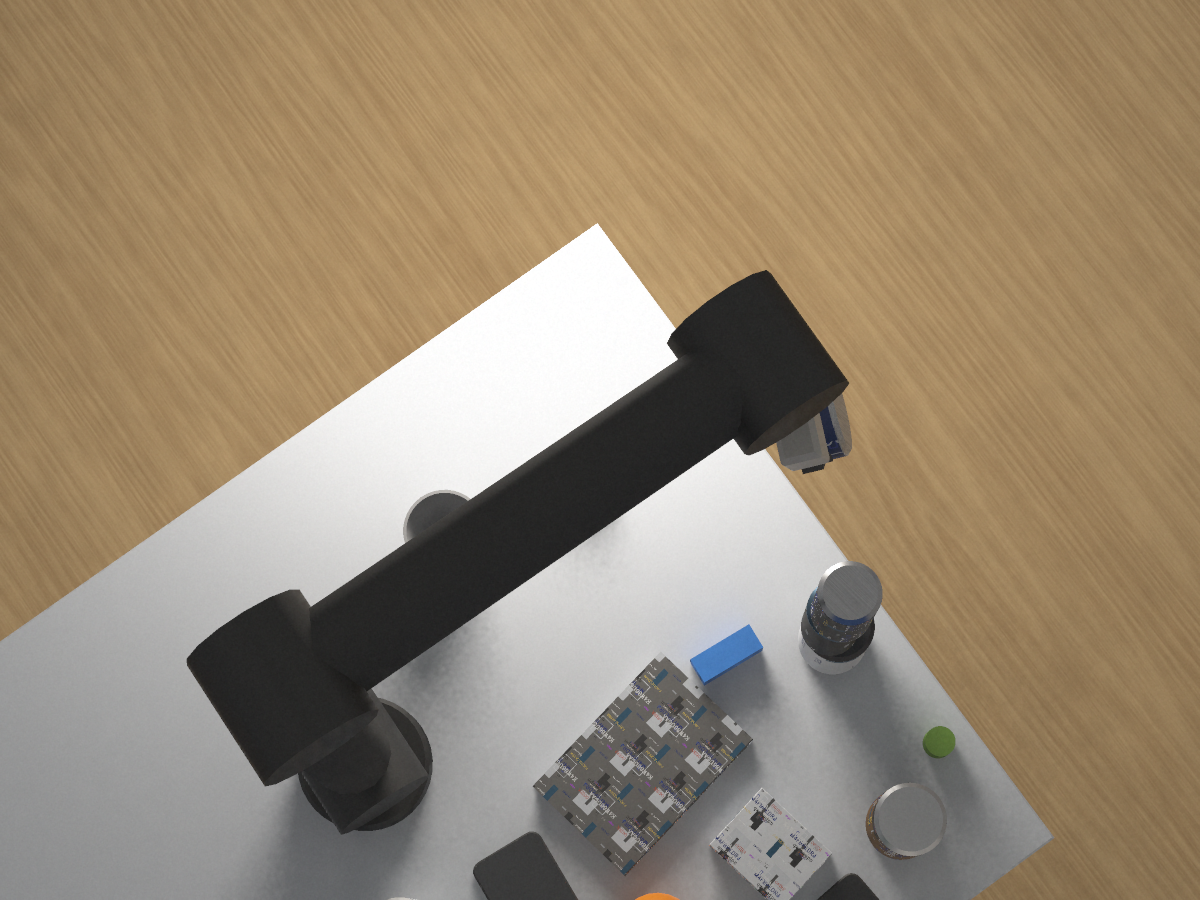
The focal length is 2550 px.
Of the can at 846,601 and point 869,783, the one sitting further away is point 869,783.
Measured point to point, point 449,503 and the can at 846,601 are 1.7 ft apart.
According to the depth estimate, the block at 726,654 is 8.0 ft from the camera.
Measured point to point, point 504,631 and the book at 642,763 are 0.6 ft apart.
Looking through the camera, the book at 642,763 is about 8.0 ft away.
